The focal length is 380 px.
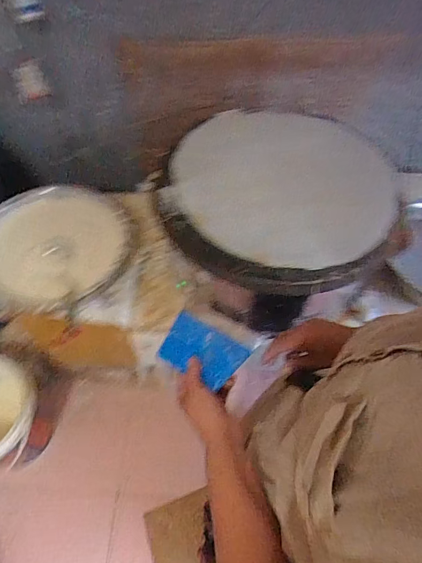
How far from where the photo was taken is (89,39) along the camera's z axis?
895mm

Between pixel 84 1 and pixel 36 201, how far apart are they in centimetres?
48.0

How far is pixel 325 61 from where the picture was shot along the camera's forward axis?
918 millimetres

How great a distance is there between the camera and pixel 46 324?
1.115m

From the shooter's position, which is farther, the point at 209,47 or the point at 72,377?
the point at 72,377

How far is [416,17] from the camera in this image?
82.0cm

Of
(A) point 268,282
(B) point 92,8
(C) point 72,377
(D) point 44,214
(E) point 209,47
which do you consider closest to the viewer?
(A) point 268,282

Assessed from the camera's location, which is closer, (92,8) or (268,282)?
(268,282)

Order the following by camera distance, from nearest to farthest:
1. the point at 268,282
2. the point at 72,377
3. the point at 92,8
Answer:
the point at 268,282 → the point at 92,8 → the point at 72,377

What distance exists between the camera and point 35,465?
131.6 cm

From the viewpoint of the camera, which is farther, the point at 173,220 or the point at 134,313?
the point at 134,313

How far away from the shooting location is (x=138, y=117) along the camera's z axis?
117.0 cm

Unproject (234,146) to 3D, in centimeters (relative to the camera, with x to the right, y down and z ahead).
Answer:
(5.6, -32.0, 89.9)

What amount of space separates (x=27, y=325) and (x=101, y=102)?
0.681 meters

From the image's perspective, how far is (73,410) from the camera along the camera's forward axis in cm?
138.2

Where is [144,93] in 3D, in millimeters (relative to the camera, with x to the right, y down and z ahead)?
(-187, -529, 1071)

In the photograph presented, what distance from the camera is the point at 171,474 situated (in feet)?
4.247

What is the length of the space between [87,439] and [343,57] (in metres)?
1.403

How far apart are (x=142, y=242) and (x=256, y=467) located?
74.0 centimetres

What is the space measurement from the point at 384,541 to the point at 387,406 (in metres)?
0.084

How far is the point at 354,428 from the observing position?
269 mm

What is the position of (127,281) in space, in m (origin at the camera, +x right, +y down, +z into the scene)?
(-0.227, 0.001, 1.033)

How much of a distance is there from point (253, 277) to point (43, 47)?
75.6cm
